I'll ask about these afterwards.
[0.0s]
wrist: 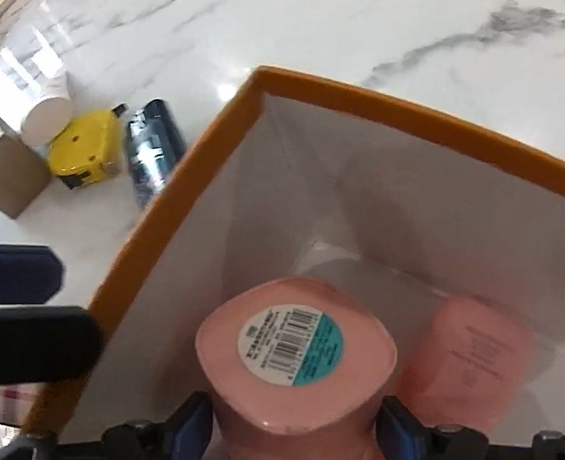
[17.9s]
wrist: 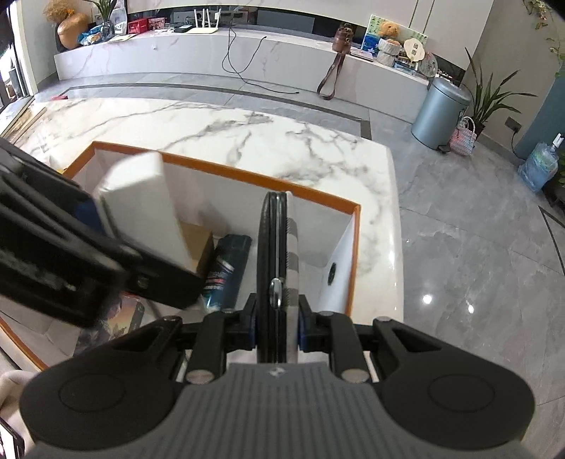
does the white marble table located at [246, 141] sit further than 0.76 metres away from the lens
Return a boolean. false
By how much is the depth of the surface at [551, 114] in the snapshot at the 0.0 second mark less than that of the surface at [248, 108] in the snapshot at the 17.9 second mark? 1.039 metres
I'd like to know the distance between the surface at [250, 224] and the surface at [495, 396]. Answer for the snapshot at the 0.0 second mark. 0.107 metres
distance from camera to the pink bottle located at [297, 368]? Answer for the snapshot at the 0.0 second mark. 0.120 metres
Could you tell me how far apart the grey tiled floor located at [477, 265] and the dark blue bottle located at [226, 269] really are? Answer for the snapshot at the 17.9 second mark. 1.079 metres
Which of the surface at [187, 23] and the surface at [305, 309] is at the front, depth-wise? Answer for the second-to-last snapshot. the surface at [305, 309]
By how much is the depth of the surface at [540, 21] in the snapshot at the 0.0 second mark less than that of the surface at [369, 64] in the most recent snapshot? 0.954 metres
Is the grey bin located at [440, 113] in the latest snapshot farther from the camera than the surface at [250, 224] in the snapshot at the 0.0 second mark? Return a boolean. true
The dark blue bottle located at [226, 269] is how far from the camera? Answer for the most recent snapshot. 0.259 metres
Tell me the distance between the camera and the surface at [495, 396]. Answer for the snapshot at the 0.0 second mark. 0.145 metres
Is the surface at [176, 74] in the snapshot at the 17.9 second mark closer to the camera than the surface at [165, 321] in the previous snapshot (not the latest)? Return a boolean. false
